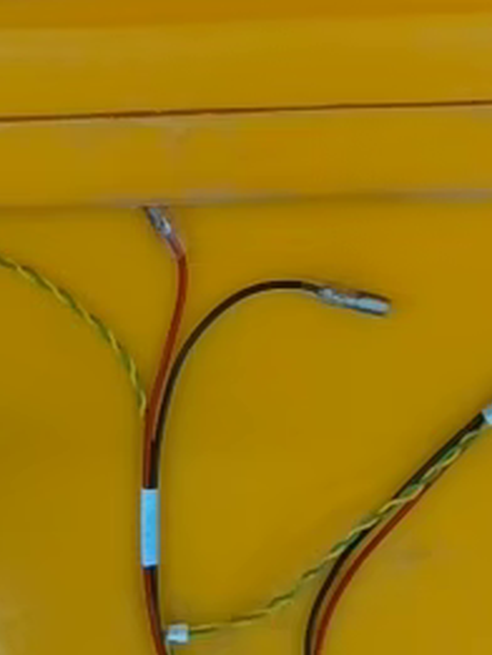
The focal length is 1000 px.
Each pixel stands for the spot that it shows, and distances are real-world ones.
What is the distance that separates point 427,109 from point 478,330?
0.094 metres

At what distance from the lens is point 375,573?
10.77 inches

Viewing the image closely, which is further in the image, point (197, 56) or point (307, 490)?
point (307, 490)

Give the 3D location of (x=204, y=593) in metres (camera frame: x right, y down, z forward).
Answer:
(-0.011, 0.073, 0.277)

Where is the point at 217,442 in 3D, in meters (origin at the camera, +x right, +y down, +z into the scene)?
(-0.007, 0.030, 0.262)

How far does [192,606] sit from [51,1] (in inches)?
6.46

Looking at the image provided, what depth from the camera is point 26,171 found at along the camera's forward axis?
0.174 m

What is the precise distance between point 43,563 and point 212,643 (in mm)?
52

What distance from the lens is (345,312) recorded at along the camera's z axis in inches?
9.78

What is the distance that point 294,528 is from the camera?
0.884ft

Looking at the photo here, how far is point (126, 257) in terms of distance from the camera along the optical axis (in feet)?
0.805

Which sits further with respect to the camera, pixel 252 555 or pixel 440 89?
pixel 252 555

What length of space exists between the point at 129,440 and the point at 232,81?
122 millimetres

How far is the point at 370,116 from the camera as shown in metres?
0.168

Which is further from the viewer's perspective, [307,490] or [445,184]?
[307,490]

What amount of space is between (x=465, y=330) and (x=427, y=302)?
12mm

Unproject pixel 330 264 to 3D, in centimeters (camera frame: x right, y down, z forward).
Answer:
(2.1, -1.6, 24.4)

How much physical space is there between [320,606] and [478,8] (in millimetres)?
170

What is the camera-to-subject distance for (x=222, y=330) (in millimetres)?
251

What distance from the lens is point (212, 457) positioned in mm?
263

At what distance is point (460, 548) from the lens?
270 millimetres
